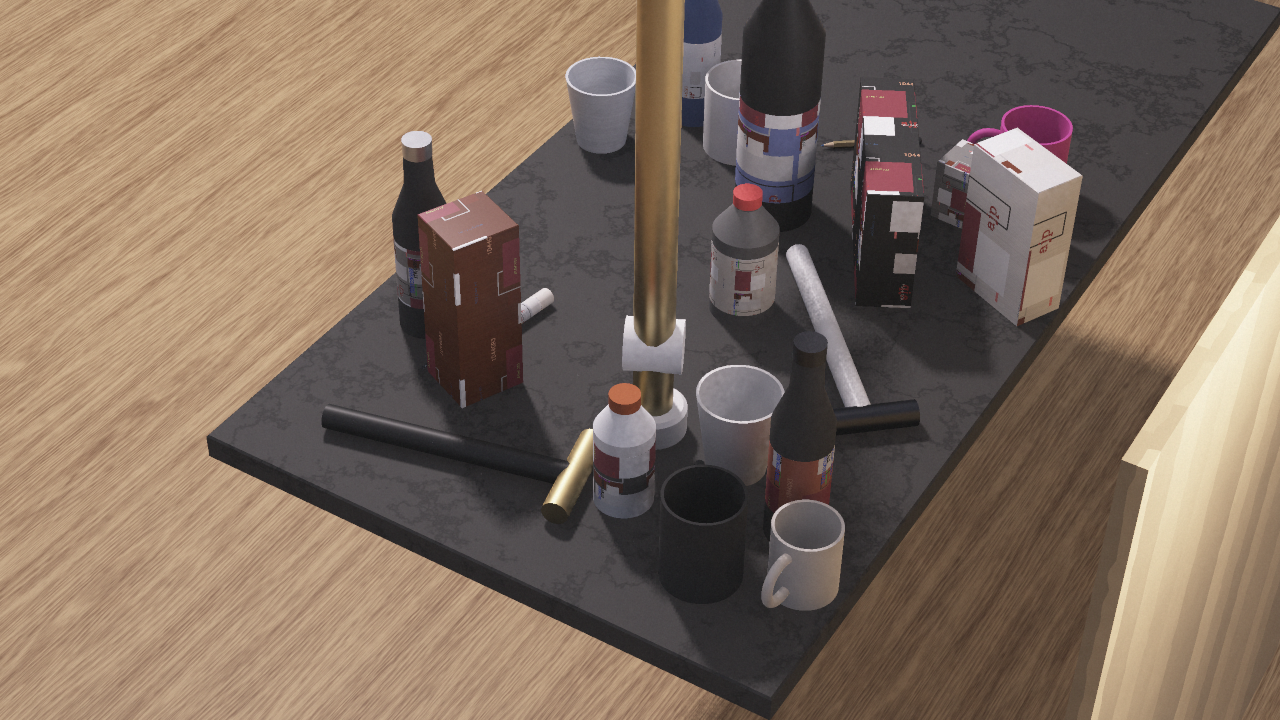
Q: Which is more close to camera, the spot at pixel (1275, 680) or the hammer at (478, 454)?
A: The hammer at (478, 454)
Q: Which is more close to camera, the spot at pixel (1043, 464) or the spot at pixel (438, 300)?
A: The spot at pixel (438, 300)
Q: Which is more close to camera, the mug at (702, 548) or the spot at pixel (1047, 302)?
A: The mug at (702, 548)
Q: Which is more close to camera, the spot at pixel (878, 481) or the spot at pixel (707, 58)?
A: The spot at pixel (878, 481)
Q: Which is more close to camera, the spot at pixel (1096, 283) or the box at (471, 297)?
A: The box at (471, 297)
Q: What's the as-the-crow-flies distance from the mug at (702, 548) to the box at (471, 297)?
A: 1.2 ft
